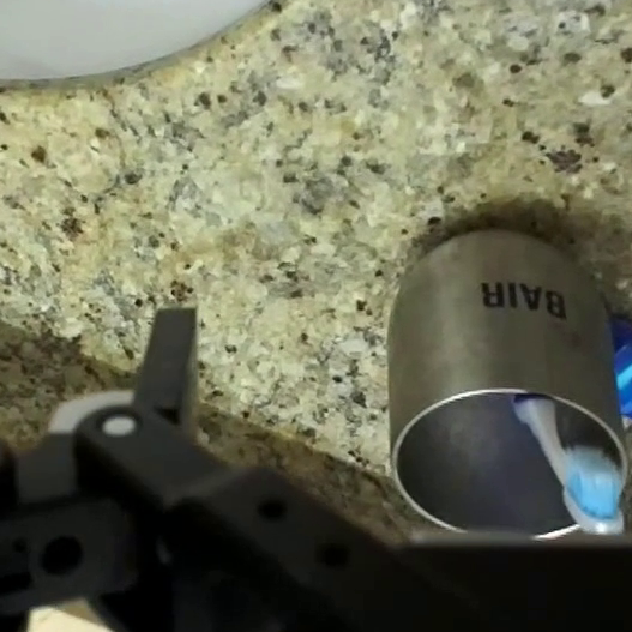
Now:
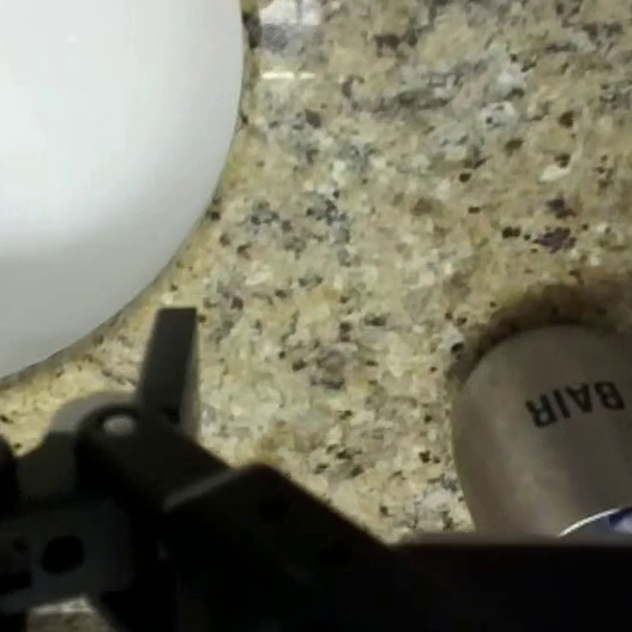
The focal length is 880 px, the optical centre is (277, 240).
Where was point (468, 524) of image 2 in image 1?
[372, 377]
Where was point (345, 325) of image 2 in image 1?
[347, 160]
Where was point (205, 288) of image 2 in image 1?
[238, 72]
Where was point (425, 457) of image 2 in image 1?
[360, 306]
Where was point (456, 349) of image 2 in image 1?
[432, 222]
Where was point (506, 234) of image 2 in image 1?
[525, 137]
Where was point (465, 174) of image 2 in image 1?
[517, 66]
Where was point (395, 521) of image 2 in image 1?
[309, 350]
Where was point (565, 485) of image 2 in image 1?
[487, 357]
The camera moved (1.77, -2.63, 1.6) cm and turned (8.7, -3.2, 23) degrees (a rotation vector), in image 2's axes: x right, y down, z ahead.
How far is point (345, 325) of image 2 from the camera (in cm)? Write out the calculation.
In image 1: (347, 160)
Lens distortion: small
With the camera's turn undone = (347, 160) rotated by (-8.7, 3.2, -23) degrees = (385, 260)
Shift in y = 260 − 325 = -65 px
Pixels from centre = 260 − 240 = 20 px
Depth = (focal length × move down − pixels from centre × move ahead) / shift = (880 × (-2.63) − 20 × 1.6) / (-65) = (-2314.4 − 32) / (-65) = -2346.4 / (-65) = 36.1 cm
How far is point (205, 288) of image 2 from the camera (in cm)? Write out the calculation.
In image 1: (238, 72)
Lens distortion: small
With the camera's turn undone = (238, 72) rotated by (-8.7, 3.2, -23) degrees = (251, 223)
Shift in y = 223 − 288 = -65 px
Pixels from centre = 223 − 240 = -17 px
Depth = (focal length × move down − pixels from centre × move ahead) / shift = (880 × (-2.63) − (-17) × 1.6) / (-65) = (-2314.4 − (-27.2)) / (-65) = -2287.2 / (-65) = 35.2 cm
